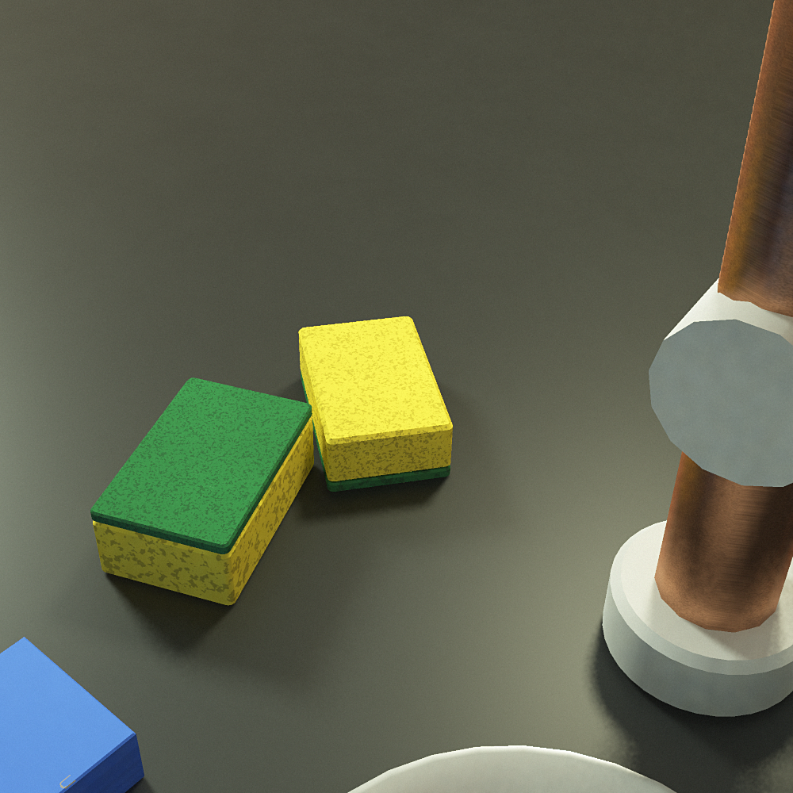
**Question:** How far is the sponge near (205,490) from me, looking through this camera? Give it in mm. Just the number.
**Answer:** 542

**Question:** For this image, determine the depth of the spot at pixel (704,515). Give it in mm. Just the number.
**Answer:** 459

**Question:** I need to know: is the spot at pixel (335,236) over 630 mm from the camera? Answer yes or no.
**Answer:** Yes

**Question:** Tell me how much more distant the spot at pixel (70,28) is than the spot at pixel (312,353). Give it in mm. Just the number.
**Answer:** 410

